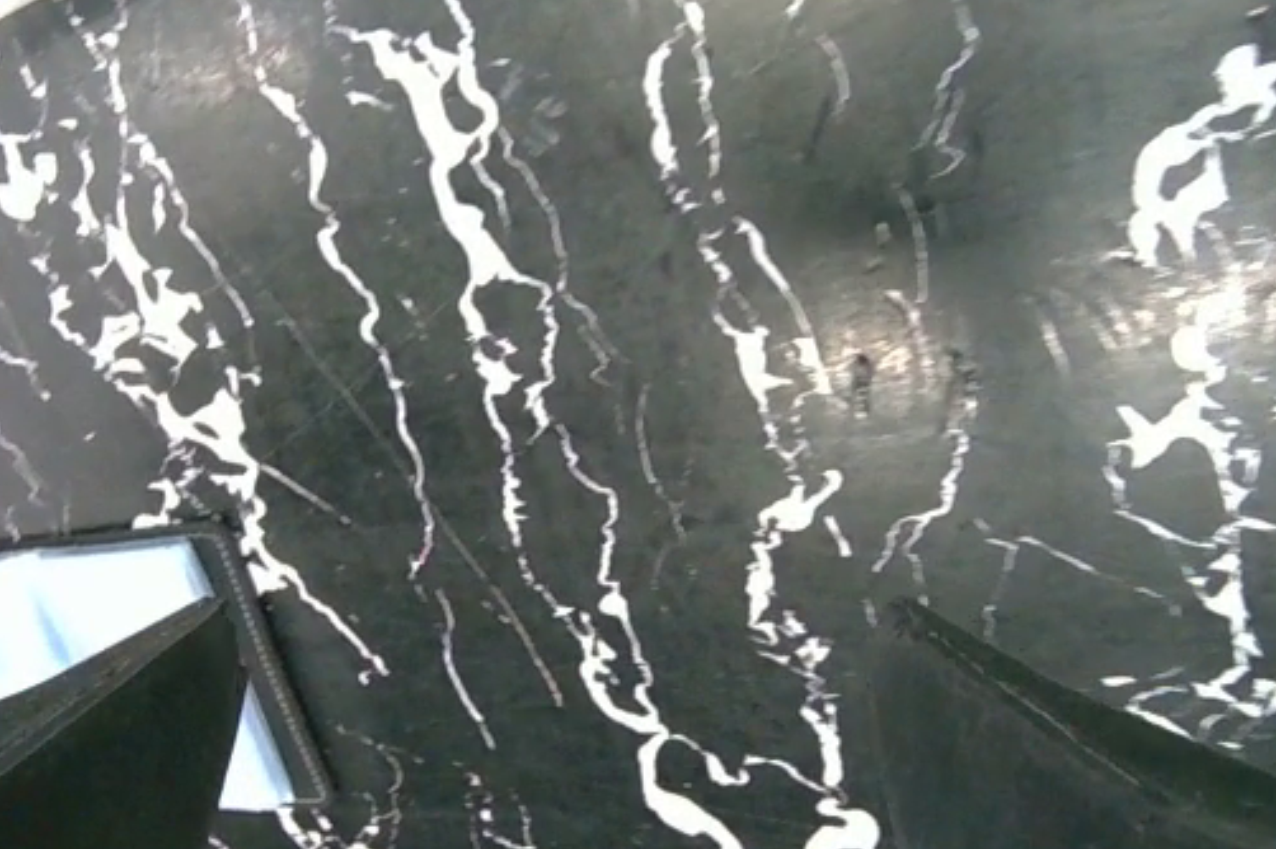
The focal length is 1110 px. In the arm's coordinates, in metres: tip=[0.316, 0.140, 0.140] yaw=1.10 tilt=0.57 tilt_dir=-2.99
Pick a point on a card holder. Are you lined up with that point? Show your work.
Card holder: at (57, 611)
Going straight down, the gripper lands at: (713, 345)
Offset right in the image ~ -0.207 m
Offset up in the image ~ -0.107 m
Image right, in the arm's axes = (cos(yaw), sin(yaw)) = (cos(1.10), sin(1.10)) = (0.454, 0.891)
Image up, in the arm's axes = (-sin(yaw), cos(yaw)) = (-0.891, 0.454)
Move = offset right * image right + offset up * image up = -0.207 * (0.454, 0.891) + (-0.107) * (-0.891, 0.454) = (0.001, -0.233) m
Goal = tip + move = (0.316, 0.140) + (0.001, -0.233) = (0.317, -0.093) m
Length of the move = sqrt(0.001**2 + (-0.233)**2) = 0.233 m
Lined up (within 0.02 m)? 0.233 >= 0.02, so no
